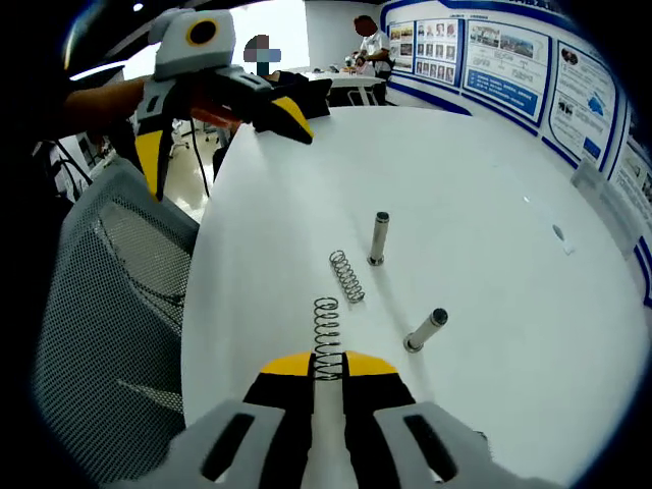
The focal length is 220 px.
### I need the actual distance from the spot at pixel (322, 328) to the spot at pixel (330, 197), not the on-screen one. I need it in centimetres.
18.0 cm

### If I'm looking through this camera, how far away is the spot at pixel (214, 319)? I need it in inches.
7.1 in

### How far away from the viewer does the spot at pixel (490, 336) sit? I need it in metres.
0.151 m

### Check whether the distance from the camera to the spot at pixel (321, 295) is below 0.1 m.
no

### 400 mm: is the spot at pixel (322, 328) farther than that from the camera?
no

